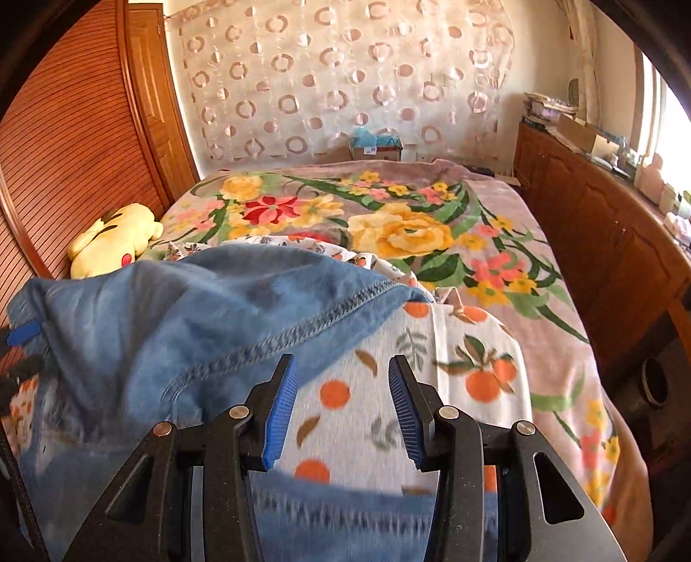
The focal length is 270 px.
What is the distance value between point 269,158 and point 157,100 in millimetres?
1046

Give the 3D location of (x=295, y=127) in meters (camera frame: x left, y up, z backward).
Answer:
(0.319, 1.158, -1.595)

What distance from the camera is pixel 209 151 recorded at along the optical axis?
1.771 m

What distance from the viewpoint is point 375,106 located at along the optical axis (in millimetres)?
1424

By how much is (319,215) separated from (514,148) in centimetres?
149.2

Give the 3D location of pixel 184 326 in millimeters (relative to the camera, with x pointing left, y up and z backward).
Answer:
(115, -22, -175)

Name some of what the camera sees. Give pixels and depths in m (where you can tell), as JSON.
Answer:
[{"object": "cardboard box", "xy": [375, 146], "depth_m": 1.484}, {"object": "yellow plush toy", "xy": [114, 239], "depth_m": 0.611}, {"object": "floral blanket", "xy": [431, 224], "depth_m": 0.790}, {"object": "wooden cabinet", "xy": [605, 224]}, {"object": "pants", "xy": [181, 328], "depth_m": 0.174}, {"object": "orange-print sheet", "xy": [457, 346]}]

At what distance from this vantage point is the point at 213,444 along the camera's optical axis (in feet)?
0.203

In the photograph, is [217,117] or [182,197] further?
[217,117]

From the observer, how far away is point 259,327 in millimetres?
184

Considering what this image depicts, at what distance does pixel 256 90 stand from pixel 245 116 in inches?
8.74

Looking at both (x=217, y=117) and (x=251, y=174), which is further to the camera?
(x=217, y=117)

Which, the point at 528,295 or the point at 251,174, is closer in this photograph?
the point at 528,295

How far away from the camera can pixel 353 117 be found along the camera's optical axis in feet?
4.925

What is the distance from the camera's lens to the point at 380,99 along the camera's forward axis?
138.6cm

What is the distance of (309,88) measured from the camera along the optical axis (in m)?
1.377

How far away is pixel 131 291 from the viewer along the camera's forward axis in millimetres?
209

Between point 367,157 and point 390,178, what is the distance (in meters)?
0.615
